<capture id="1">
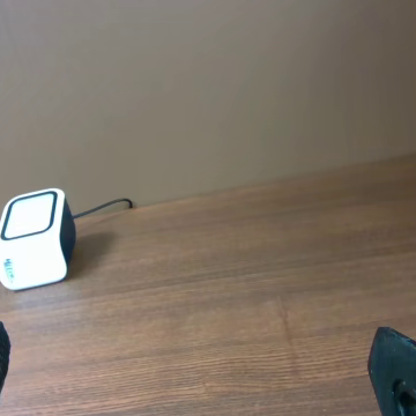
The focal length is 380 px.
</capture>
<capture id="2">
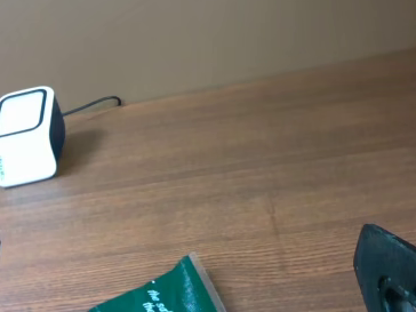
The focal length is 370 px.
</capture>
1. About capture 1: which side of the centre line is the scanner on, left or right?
left
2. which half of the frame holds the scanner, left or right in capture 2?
left
